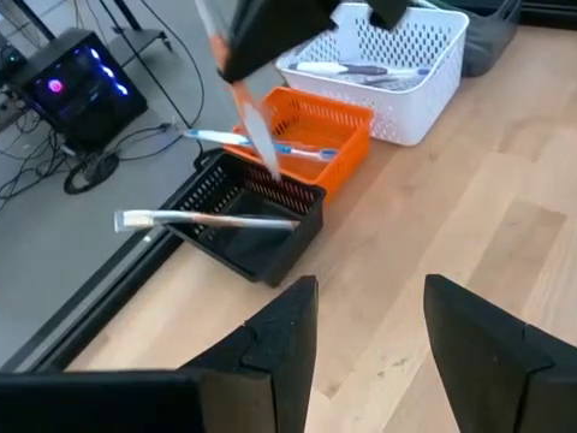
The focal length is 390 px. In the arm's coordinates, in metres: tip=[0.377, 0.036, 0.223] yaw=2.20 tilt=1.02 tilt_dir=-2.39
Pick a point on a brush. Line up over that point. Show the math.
Brush: pixel (130, 220)
Spot straight below the gripper: (408, 431)
Error right in the picture ≈ -0.253 m
Error up in the picture ≈ 0.188 m
Picture right, in the arm's axes = (cos(yaw), sin(yaw)) = (cos(2.20), sin(2.20)) = (-0.589, 0.808)
Picture up, in the arm's axes = (-sin(yaw), cos(yaw)) = (-0.808, -0.589)
Move = error right · picture right + error up · picture up = -0.253 · (-0.589, 0.808) + 0.188 · (-0.808, -0.589) = (-0.003, -0.315) m
Goal = tip + move = (0.377, 0.036) + (-0.003, -0.315) = (0.374, -0.279) m
Distance to move = √((-0.003)² + (-0.315)²) = 0.315 m
Lined up already (within 0.02 m)? 0.315 ≥ 0.02, so no
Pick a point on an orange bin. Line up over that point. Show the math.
Orange bin: pixel (314, 120)
Spot straight below the gripper: (408, 431)
Error right in the picture ≈ -0.075 m
Error up in the picture ≈ 0.347 m
Picture right, in the arm's axes = (cos(yaw), sin(yaw)) = (cos(2.20), sin(2.20)) = (-0.589, 0.808)
Picture up, in the arm's axes = (-sin(yaw), cos(yaw)) = (-0.808, -0.589)
Move = error right · picture right + error up · picture up = -0.075 · (-0.589, 0.808) + 0.347 · (-0.808, -0.589) = (-0.236, -0.265) m
Goal = tip + move = (0.377, 0.036) + (-0.236, -0.265) = (0.141, -0.229) m
Distance to move = √((-0.236)² + (-0.265)²) = 0.355 m
Lined up already (within 0.02 m)? 0.355 ≥ 0.02, so no
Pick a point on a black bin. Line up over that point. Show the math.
Black bin: pixel (235, 188)
Spot straight below the gripper: (408, 431)
Error right in the picture ≈ -0.175 m
Error up in the picture ≈ 0.263 m
Picture right, in the arm's axes = (cos(yaw), sin(yaw)) = (cos(2.20), sin(2.20)) = (-0.589, 0.808)
Picture up, in the arm's axes = (-sin(yaw), cos(yaw)) = (-0.808, -0.589)
Move = error right · picture right + error up · picture up = -0.175 · (-0.589, 0.808) + 0.263 · (-0.808, -0.589) = (-0.109, -0.296) m
Goal = tip + move = (0.377, 0.036) + (-0.109, -0.296) = (0.268, -0.260) m
Distance to move = √((-0.109)² + (-0.296)²) = 0.315 m
Lined up already (within 0.02 m)? 0.315 ≥ 0.02, so no
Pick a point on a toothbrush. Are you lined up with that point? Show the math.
Toothbrush: pixel (210, 134)
Spot straight below the gripper: (408, 431)
Error right in the picture ≈ -0.187 m
Error up in the picture ≈ 0.301 m
Picture right, in the arm's axes = (cos(yaw), sin(yaw)) = (cos(2.20), sin(2.20)) = (-0.589, 0.808)
Picture up, in the arm's axes = (-sin(yaw), cos(yaw)) = (-0.808, -0.589)
Move = error right · picture right + error up · picture up = -0.187 · (-0.589, 0.808) + 0.301 · (-0.808, -0.589) = (-0.133, -0.328) m
Goal = tip + move = (0.377, 0.036) + (-0.133, -0.328) = (0.244, -0.292) m
Distance to move = √((-0.133)² + (-0.328)²) = 0.354 m
Lined up (within 0.02 m)? 0.354 ≥ 0.02, so no
